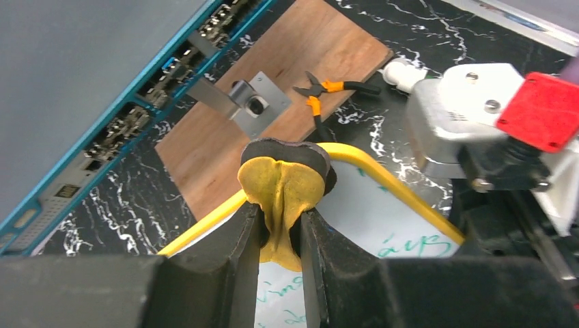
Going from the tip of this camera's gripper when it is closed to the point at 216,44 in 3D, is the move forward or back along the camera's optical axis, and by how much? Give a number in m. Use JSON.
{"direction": "forward", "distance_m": 0.079}

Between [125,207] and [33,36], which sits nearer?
[33,36]

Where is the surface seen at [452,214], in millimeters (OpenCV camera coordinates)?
(104, 29, 182)

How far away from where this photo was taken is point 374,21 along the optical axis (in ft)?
1.635

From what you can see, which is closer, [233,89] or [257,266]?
[257,266]

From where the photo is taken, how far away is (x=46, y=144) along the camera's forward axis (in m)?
0.246

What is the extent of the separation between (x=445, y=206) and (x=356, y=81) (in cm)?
23.0

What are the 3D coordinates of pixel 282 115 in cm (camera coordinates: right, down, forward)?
(-0.3, -9.0, 51.4)

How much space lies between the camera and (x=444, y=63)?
1.443 ft

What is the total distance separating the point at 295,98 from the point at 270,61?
0.322ft

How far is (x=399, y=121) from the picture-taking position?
0.447m

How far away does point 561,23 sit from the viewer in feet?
1.312

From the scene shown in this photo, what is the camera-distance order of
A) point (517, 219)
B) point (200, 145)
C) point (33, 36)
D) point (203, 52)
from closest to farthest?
1. point (517, 219)
2. point (203, 52)
3. point (33, 36)
4. point (200, 145)

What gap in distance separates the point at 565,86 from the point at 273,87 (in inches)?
18.84

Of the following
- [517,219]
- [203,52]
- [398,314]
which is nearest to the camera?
[398,314]

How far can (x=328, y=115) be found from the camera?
0.487 m

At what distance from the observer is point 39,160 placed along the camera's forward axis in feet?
0.804

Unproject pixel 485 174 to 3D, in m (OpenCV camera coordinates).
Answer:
(0.068, 0.003, 0.099)

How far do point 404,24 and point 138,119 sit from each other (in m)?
0.439

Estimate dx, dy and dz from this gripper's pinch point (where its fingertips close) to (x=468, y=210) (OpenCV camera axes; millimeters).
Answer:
(101, 5, 6)

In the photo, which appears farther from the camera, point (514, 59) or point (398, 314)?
point (514, 59)

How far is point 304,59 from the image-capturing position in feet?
1.713

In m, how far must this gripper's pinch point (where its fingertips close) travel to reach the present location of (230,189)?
0.386

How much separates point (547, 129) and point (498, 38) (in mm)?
444

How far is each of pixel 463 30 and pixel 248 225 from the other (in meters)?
0.495

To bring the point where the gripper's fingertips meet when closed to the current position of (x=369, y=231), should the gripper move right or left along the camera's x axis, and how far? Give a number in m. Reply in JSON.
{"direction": "right", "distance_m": 0.051}

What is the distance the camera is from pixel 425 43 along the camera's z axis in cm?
45.7
